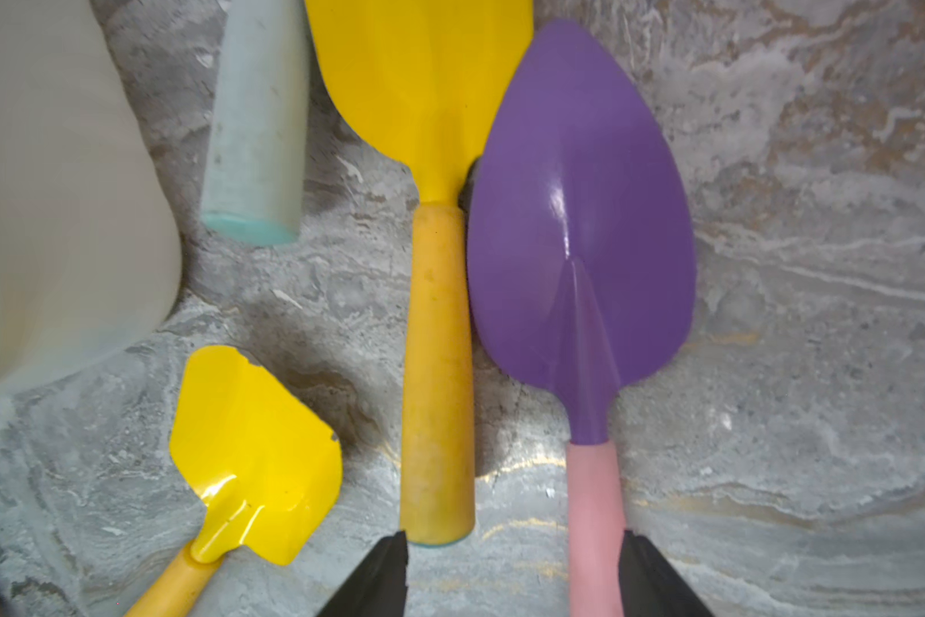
Query: After mirroring the image horizontally, which of the two has the larger x coordinate, the purple shovel near (577, 207) or the yellow shovel near (435, 355)?
Result: the yellow shovel
Query: In the camera image, which way does the gripper travel when it goes straight from the yellow shovel near (435, 355) over to the purple shovel near (577, 207): left or right?
Result: right
